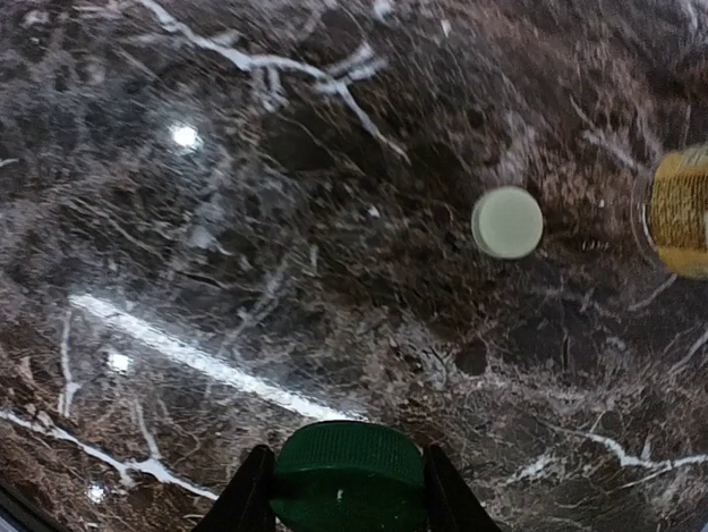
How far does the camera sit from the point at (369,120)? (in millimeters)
169 mm
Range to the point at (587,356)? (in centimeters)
17.5 cm
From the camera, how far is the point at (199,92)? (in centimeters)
16.9 cm
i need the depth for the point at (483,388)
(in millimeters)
176 mm
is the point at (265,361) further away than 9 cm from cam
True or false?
true
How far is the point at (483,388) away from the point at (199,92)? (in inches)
7.9 in
